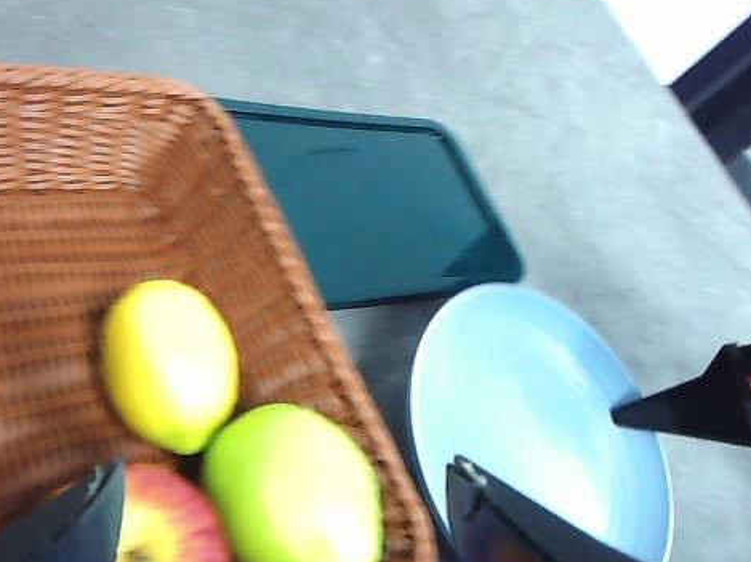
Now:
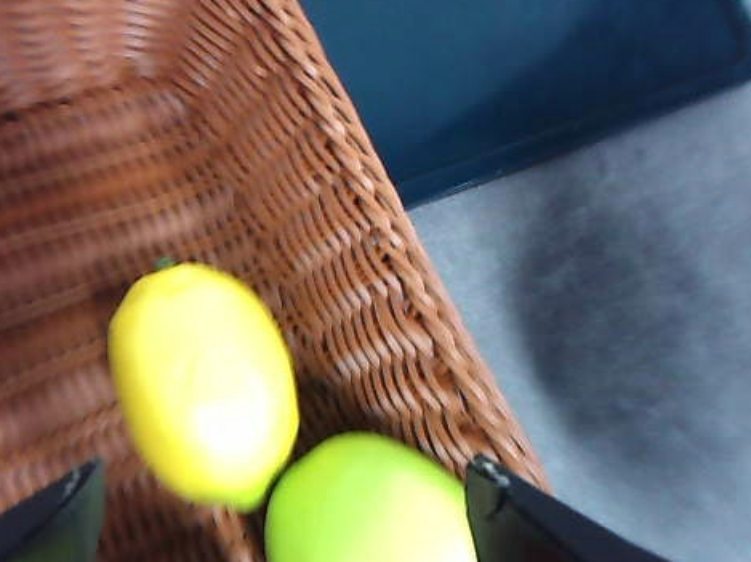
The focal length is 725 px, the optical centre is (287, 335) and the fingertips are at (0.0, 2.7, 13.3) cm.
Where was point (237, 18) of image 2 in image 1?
[205, 159]
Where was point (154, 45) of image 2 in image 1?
[142, 169]
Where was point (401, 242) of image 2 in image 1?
[310, 298]
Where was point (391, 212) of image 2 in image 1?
[305, 279]
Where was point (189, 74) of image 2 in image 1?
[162, 193]
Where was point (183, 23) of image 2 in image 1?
[165, 158]
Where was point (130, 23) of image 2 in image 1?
[130, 150]
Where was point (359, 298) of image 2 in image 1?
[278, 336]
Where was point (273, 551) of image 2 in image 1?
[209, 474]
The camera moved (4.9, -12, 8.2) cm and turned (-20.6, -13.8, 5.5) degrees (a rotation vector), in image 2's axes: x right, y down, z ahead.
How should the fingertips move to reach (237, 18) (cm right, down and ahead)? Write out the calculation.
Same point in image 1: (205, 159)
Lens distortion: small
Corrected for the turn = (205, 159) rotated by (20.6, 13.8, -5.5) degrees = (350, -157)
Parallax in y = -157 − 18 = -175 px
Pixels from centre = -157 − 335 = -492 px
Depth = (focal length × move down − pixels from centre × move ahead) / parallax = (725 × (-12) − (-492) × 8.2) / (-175) = (-8700 − (-4034.4)) / (-175) = -4665.6 / (-175) = 26.7 cm
Right of the camera = (x − centre x) × depth / focal length = (237 − 287) × 26.7 / 725 = -1.8 cm
Down from the camera = (y − centre y) × depth / focal length = (18 − 335) × 26.7 / 725 = -11.7 cm
Offset = (right, down, depth) − fingertips = (-1.8, -11.7, 26.7) − (0.0, 2.7, 13.3) = (-1.8, -14.4, 13.4) cm
Would the fingertips close on that exact spot? no
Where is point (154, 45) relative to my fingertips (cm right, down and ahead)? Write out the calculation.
Same point in image 1: (142, 169)
Lens distortion: small
Corrected for the turn = (142, 169) rotated by (20.6, 13.8, -5.5) degrees = (280, -128)
Parallax in y = -128 − 45 = -173 px
Pixels from centre = -128 − 335 = -463 px
Depth = (focal length × move down − pixels from centre × move ahead) / parallax = (725 × (-12) − (-463) × 8.2) / (-173) = (-8700 − (-3796.6)) / (-173) = -4903.4 / (-173) = 28.3 cm
Right of the camera = (x − centre x) × depth / focal length = (154 − 287) × 28.3 / 725 = -5.2 cm
Down from the camera = (y − centre y) × depth / focal length = (45 − 335) × 28.3 / 725 = -11.3 cm
Offset = (right, down, depth) − fingertips = (-5.2, -11.3, 28.3) − (0.0, 2.7, 13.3) = (-5.2, -14.0, 15.0) cm
Would the fingertips close on that exact spot? no
